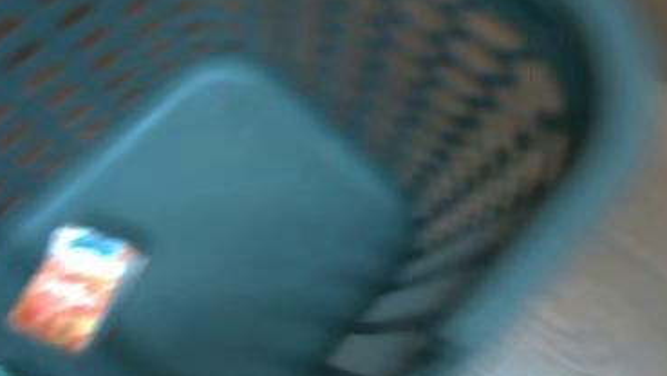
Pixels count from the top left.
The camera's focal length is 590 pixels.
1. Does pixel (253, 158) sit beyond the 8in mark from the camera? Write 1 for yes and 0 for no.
1
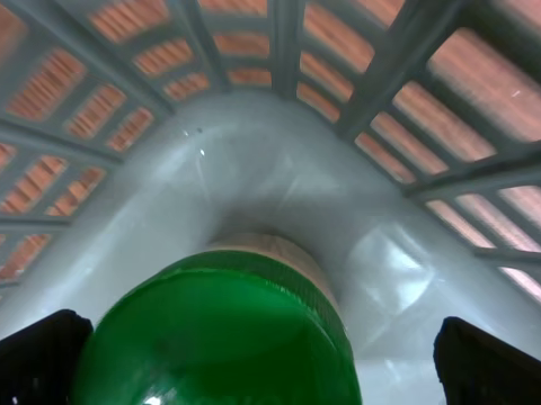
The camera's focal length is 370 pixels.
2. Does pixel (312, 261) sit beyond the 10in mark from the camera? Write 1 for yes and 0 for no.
0
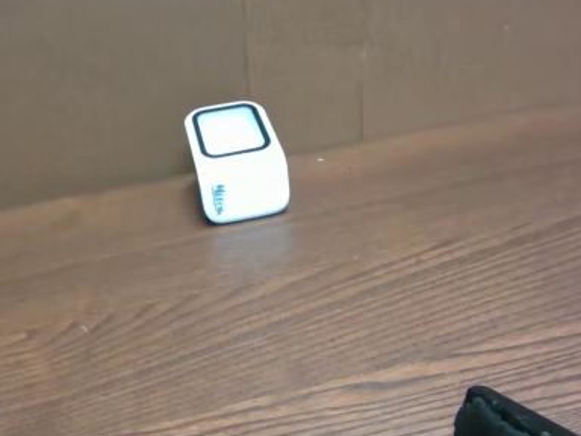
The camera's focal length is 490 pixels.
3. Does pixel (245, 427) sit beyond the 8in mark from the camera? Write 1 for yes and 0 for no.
1
